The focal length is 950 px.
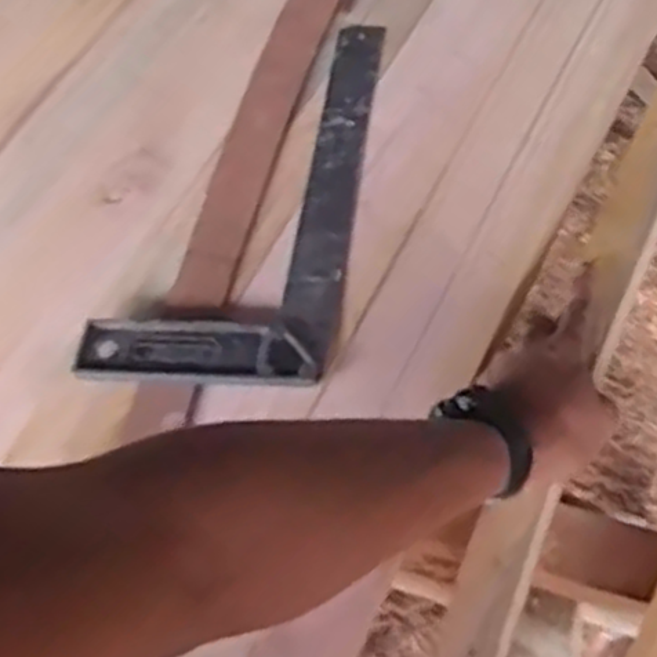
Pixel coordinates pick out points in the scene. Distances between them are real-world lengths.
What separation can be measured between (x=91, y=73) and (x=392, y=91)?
12.37 inches

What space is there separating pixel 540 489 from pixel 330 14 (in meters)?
0.508

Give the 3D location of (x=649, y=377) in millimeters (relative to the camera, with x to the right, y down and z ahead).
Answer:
(583, 91, 1711)

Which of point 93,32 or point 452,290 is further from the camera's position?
point 93,32

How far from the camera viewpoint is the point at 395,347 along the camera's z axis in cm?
73.9

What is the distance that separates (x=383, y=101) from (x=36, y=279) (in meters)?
0.325

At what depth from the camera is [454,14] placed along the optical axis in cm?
87.8

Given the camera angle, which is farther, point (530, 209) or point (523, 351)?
point (530, 209)

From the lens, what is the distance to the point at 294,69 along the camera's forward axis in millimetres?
888

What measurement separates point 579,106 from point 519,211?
0.388 feet

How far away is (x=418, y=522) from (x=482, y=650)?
0.428ft

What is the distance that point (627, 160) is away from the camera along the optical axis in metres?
0.803

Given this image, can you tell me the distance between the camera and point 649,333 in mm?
1708

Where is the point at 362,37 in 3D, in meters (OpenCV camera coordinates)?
(0.030, -0.276, 0.886)

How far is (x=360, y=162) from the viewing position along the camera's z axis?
0.820 meters

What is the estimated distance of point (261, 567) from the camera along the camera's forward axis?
45.6 centimetres

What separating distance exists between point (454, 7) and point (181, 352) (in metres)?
0.409

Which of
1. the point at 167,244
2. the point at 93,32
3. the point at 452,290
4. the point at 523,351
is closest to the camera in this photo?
the point at 523,351

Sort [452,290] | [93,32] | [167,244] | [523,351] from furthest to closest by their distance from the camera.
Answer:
1. [93,32]
2. [167,244]
3. [452,290]
4. [523,351]

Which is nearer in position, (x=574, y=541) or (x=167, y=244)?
(x=574, y=541)

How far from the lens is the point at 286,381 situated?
73.7 cm

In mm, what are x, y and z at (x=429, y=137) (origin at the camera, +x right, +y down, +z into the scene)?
(87, -165, 812)

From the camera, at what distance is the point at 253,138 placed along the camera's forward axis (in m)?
0.860
